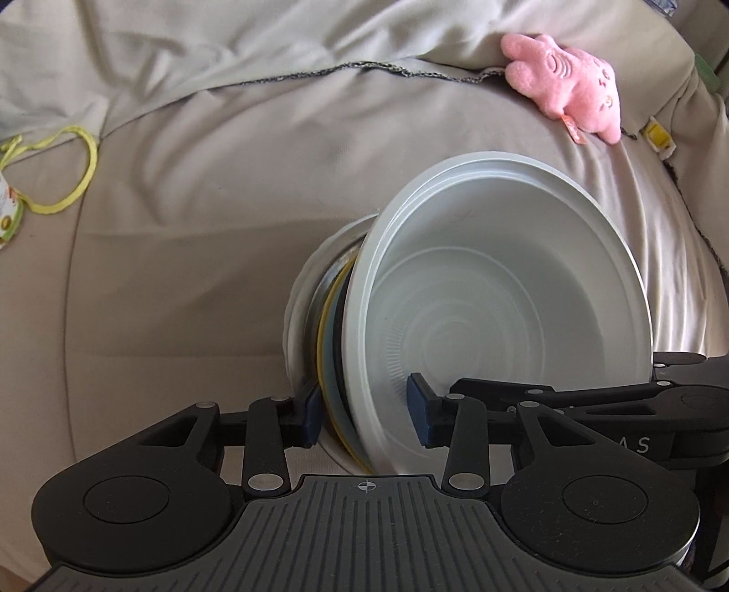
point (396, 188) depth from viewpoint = 11.9 inches
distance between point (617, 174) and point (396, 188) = 14.9 inches
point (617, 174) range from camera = 15.4 inches
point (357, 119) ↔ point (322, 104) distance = 1.8 inches
